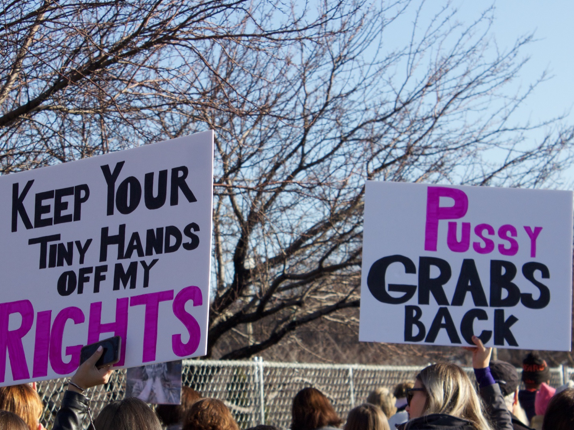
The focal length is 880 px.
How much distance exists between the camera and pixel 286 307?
951 centimetres

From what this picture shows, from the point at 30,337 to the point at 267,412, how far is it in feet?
13.4

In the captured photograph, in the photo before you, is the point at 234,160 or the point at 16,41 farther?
the point at 234,160

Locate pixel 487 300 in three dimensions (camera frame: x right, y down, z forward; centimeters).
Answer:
(112, 48, 487)

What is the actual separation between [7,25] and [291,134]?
3.86 m

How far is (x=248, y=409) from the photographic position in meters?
7.20

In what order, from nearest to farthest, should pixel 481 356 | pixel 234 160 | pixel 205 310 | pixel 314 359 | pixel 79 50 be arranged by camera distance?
pixel 205 310, pixel 481 356, pixel 79 50, pixel 234 160, pixel 314 359

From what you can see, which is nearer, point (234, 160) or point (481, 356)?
point (481, 356)

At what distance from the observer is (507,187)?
17.1 ft

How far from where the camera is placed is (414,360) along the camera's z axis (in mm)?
12168

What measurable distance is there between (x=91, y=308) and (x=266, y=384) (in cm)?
438

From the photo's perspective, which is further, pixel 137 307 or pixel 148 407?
pixel 137 307

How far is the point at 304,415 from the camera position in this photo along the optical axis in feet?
17.0

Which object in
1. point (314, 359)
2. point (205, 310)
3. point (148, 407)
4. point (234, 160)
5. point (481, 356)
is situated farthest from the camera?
point (314, 359)

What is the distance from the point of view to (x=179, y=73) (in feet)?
20.1

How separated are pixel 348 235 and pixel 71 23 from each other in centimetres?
398

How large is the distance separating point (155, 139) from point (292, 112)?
7.56ft

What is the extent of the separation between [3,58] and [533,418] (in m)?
4.40

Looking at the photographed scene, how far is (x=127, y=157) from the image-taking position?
3971 mm

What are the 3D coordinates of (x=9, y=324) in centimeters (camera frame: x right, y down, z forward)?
(-129, 51, 407)

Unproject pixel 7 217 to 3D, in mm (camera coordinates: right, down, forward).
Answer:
(-1347, 12, 4222)

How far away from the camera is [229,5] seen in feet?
18.9

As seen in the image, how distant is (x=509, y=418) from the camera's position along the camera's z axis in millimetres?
4144
